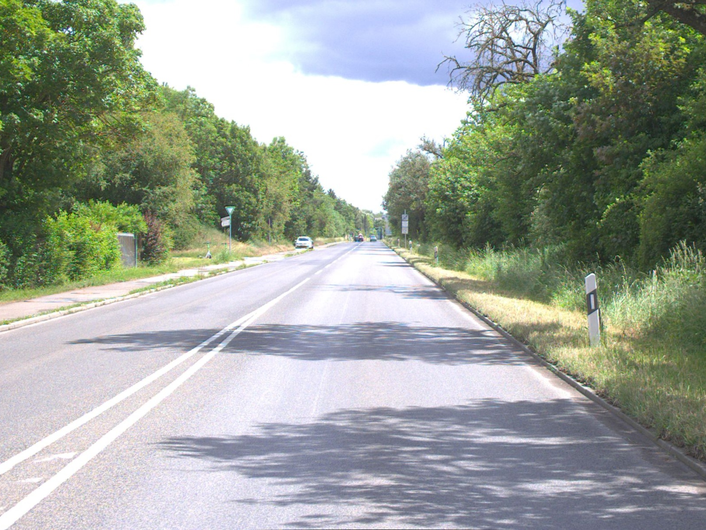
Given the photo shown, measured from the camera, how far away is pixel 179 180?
7223cm

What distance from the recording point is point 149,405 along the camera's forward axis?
1385cm

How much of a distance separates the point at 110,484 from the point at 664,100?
26.8 meters

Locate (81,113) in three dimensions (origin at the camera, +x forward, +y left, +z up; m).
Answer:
(44.37, 7.96, 4.42)

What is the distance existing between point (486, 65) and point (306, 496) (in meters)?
35.6

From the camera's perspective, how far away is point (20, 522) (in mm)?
8173

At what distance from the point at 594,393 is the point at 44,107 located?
31.3m

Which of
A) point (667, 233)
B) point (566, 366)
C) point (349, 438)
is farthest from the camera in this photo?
point (667, 233)

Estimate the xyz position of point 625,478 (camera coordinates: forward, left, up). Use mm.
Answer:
(9802, -1772, -1375)

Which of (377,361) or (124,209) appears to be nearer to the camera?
(377,361)

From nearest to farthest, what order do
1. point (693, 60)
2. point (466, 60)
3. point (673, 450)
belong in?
point (673, 450)
point (693, 60)
point (466, 60)

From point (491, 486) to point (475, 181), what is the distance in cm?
6533

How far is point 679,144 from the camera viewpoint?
34.1 metres

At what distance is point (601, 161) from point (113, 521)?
30572mm

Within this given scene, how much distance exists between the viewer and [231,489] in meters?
9.40

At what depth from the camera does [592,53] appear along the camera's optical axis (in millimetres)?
39298

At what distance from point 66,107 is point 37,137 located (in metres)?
1.35

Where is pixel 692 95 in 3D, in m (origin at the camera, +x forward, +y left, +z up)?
(35.47, -7.98, 3.97)

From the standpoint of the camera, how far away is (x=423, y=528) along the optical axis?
8.13 metres

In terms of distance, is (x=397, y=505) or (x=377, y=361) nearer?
(x=397, y=505)

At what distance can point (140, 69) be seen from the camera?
45199 mm

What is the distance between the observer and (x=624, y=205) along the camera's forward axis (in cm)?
3457
